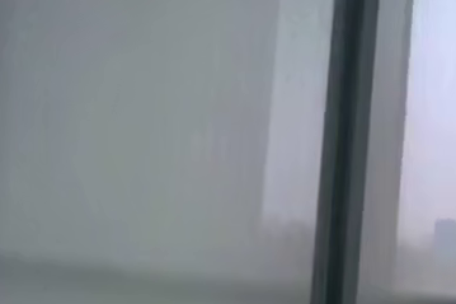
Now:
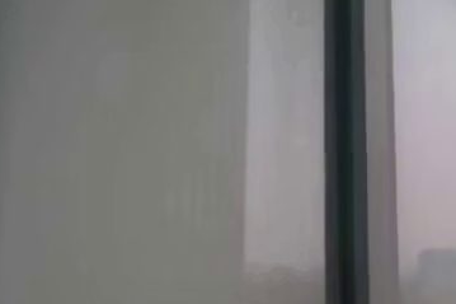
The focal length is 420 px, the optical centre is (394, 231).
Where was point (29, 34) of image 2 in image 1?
out of view
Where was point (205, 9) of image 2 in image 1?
out of view
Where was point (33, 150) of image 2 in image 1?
[24, 62]
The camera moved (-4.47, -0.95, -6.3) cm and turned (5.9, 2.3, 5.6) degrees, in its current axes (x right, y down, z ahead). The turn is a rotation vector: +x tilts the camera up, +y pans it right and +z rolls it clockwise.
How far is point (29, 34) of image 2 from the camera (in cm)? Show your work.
Match in image 1: out of view, so can't triangulate
Depth ~ 112.1 cm
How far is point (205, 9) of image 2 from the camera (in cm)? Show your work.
Match in image 1: out of view, so can't triangulate
Depth ~ 103.5 cm
